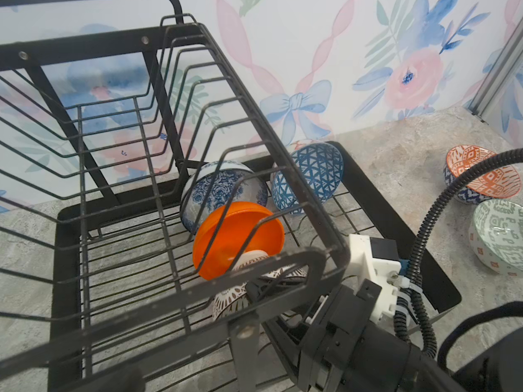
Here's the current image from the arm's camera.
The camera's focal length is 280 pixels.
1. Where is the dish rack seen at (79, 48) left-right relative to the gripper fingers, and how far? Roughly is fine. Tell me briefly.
Estimate: 7 in left.
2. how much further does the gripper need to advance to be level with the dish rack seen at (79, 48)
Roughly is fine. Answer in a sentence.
It's 9 in.
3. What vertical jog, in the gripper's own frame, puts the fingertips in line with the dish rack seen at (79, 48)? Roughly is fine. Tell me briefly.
Should be 4 in up.
